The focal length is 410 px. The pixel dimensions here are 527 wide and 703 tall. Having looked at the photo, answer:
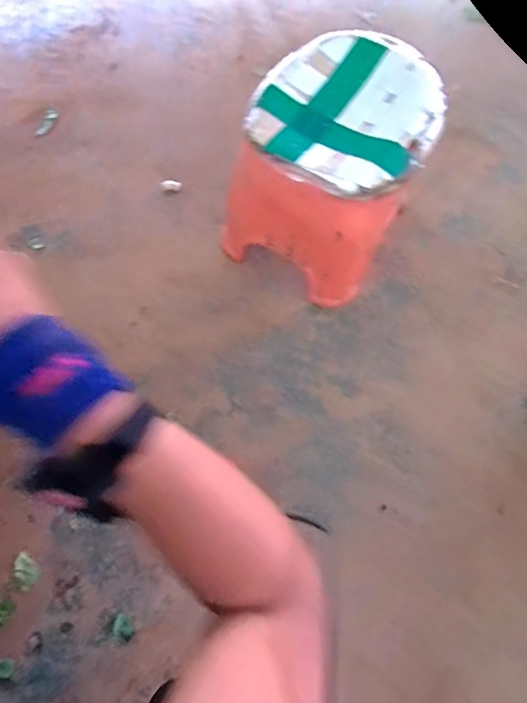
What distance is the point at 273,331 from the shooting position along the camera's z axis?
682mm

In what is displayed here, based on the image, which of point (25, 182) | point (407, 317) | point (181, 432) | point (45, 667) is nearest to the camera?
point (181, 432)

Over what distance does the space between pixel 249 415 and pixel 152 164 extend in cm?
53.6

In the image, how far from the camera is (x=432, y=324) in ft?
2.345

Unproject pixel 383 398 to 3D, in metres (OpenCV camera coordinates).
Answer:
(0.194, 0.075, 0.657)

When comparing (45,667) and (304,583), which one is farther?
(45,667)

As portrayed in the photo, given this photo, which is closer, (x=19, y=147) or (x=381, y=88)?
(x=381, y=88)

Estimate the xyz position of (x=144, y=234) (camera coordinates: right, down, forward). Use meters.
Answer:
(-0.216, -0.212, 0.739)

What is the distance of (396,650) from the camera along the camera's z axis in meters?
0.576

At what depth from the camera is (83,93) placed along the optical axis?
2.807ft

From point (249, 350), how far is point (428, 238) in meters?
0.401

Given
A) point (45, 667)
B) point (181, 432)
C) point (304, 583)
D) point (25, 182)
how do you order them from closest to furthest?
point (304, 583), point (181, 432), point (45, 667), point (25, 182)

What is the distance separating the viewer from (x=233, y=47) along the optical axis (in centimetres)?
90.5

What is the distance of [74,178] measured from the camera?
79.2 centimetres

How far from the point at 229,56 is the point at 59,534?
39.12 inches

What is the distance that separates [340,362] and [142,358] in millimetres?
322

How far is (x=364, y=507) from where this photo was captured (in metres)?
0.589

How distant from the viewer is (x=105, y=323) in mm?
676

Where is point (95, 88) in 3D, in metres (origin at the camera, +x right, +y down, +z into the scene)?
(-0.355, -0.556, 0.858)

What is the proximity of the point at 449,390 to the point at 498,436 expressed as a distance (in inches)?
3.89

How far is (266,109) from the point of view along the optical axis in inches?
21.01

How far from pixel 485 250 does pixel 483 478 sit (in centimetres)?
41.1

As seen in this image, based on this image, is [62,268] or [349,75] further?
[62,268]
